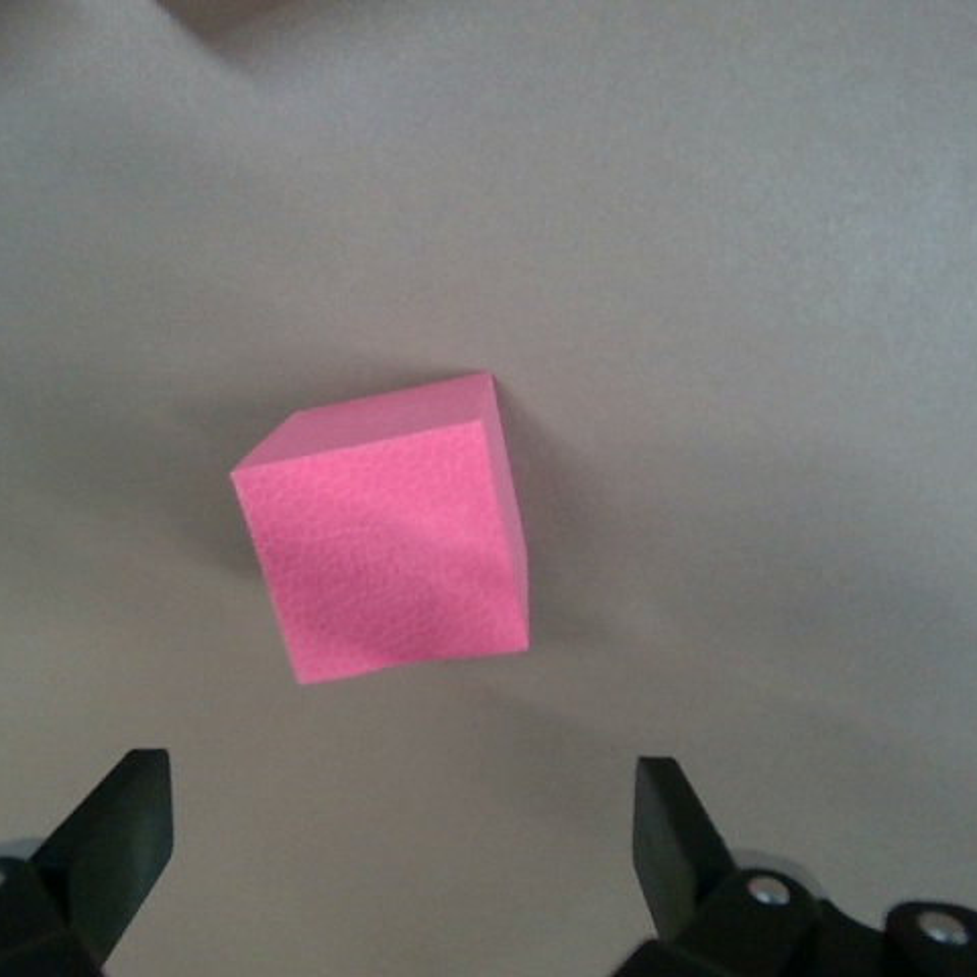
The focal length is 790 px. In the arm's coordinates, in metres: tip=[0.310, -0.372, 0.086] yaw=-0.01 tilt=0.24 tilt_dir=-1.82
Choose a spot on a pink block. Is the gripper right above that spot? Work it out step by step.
Pink block: at (377, 499)
Spot straight below the gripper: (438, 596)
Gap right in the image ≈ -0.009 m
Gap up in the image ≈ 0.054 m
Image right, in the arm's axes = (cos(yaw), sin(yaw)) = (cos(-0.01), sin(-0.01)) = (1.000, -0.010)
Image up, in the arm's axes = (-sin(yaw), cos(yaw)) = (0.010, 1.000)
Move = gap right * image right + gap up * image up = -0.009 * (1.000, -0.010) + 0.054 * (0.010, 1.000) = (-0.008, 0.054) m
Target = tip + move = (0.310, -0.372) + (-0.008, 0.054) = (0.302, -0.318) m
Distance to move = sqrt((-0.008)^2 + 0.054^2) = 0.055 m
Lined up (within 0.02 m)? 0.055 >= 0.02, so no
